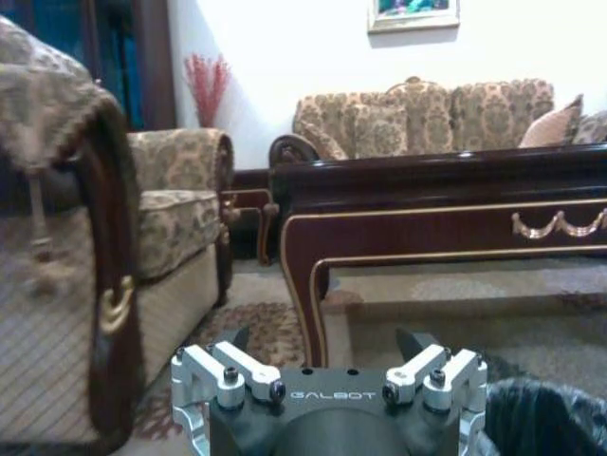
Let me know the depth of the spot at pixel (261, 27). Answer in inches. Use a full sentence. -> The z-distance from the camera to the spot at pixel (261, 27) is 108.0 inches.
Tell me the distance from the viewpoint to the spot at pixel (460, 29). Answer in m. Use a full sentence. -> The estimated depth of the spot at pixel (460, 29) from the camera is 2.643 meters.
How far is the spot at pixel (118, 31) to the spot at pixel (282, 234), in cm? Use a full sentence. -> A straight line from the spot at pixel (118, 31) to the spot at pixel (282, 234) would be 256.2 centimeters long.
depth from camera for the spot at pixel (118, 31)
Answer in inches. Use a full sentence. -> The spot at pixel (118, 31) has a depth from the camera of 99.0 inches.
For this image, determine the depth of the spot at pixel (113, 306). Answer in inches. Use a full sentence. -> The range from the camera to the spot at pixel (113, 306) is 28.6 inches.
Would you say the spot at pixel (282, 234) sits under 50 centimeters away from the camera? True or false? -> false
